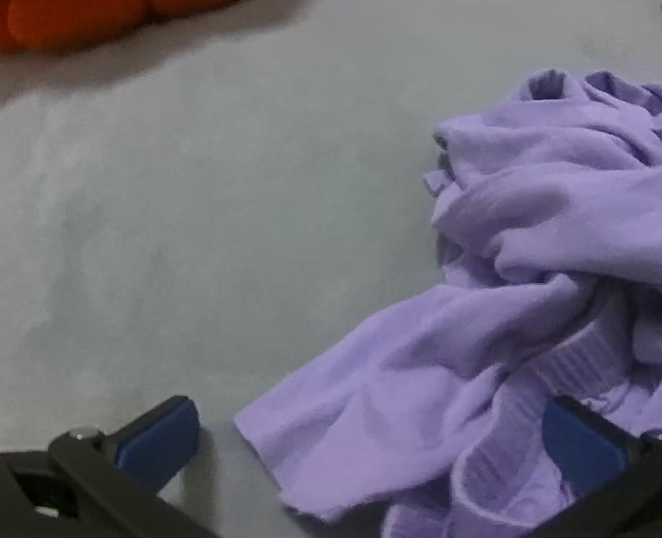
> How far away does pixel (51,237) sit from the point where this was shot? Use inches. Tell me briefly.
9.2 in from the camera.
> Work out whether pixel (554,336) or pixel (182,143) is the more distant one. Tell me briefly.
Looks like pixel (182,143).
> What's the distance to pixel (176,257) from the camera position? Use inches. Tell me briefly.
8.5 in.
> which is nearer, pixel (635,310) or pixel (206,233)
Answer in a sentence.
It looks like pixel (635,310) is nearer.
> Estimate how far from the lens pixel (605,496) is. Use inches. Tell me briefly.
Approximately 2.7 in.
